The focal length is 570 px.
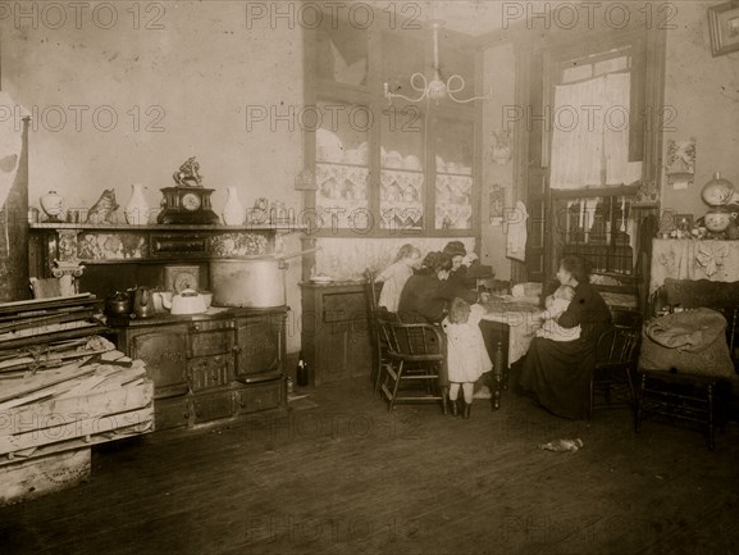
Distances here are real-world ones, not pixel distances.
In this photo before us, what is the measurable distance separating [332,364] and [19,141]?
3.22 m

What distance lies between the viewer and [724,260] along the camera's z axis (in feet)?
15.4

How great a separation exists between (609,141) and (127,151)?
15.5ft

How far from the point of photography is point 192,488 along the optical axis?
10.9ft

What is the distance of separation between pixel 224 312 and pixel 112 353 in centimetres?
91

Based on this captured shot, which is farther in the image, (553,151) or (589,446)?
(553,151)

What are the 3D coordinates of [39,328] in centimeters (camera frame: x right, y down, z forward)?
(-197, 30, 337)

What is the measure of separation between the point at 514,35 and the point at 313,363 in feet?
14.9

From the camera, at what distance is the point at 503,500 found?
3.18 metres

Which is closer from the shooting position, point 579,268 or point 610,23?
point 579,268

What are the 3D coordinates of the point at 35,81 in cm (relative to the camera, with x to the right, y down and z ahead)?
(-252, -148, 427)

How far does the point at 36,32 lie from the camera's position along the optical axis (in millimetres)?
4247

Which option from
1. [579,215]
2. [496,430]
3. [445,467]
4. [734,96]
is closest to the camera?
[445,467]

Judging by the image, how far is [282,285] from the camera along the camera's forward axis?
4753mm

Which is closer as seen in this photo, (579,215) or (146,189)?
(146,189)

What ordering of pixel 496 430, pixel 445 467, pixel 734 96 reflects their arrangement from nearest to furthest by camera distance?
pixel 445 467
pixel 496 430
pixel 734 96

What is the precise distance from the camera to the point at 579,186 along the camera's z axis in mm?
6219

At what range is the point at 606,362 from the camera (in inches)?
176

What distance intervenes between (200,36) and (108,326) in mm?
2732

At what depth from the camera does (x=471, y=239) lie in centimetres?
730

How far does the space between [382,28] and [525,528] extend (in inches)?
211

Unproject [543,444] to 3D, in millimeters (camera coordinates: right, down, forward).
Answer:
(1235, 1180, 4000)

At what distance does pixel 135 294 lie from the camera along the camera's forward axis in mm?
4123
